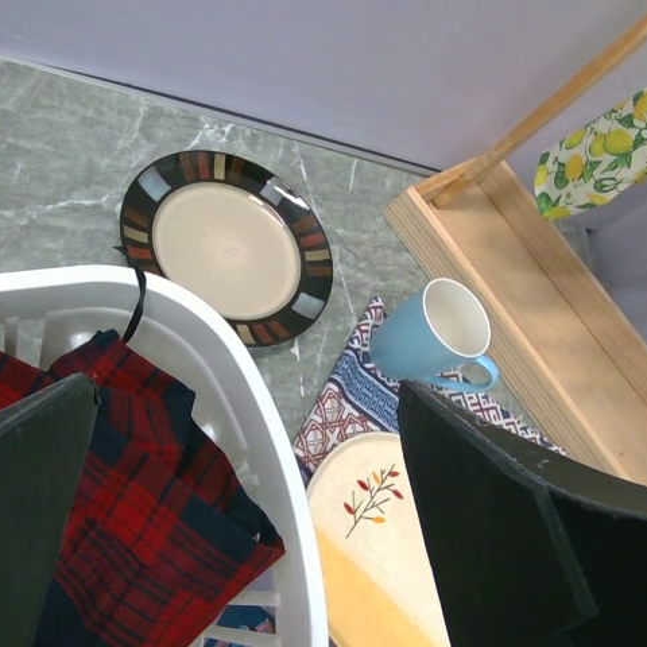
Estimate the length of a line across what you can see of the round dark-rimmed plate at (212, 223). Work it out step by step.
True span ≈ 22.4 cm
Edges: (138, 175), (325, 304)
Apparent span = √((325 - 138)² + (304 - 175)²) = 227 px
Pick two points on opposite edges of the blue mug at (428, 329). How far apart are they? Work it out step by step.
True span ≈ 10.1 cm
Edges: (384, 321), (489, 341)
Apparent span = √((489 - 384)² + (341 - 321)²) = 107 px
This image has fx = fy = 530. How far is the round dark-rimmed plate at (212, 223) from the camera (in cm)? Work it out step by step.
Distance = focal length · true span / apparent span = 530 · 22.4 / 227 = 52.3 cm
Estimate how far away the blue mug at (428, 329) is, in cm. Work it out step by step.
Distance = focal length · true span / apparent span = 530 · 10.1 / 107 = 50.0 cm
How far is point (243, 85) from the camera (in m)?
0.613
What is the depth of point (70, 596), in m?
0.245
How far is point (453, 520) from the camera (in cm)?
10.4
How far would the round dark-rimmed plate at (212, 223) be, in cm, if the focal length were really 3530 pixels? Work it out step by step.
Distance = focal length · true span / apparent span = 3530 · 22.4 / 227 = 348.3 cm
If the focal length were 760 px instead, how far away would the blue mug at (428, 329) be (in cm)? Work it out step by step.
Distance = focal length · true span / apparent span = 760 · 10.1 / 107 = 71.7 cm
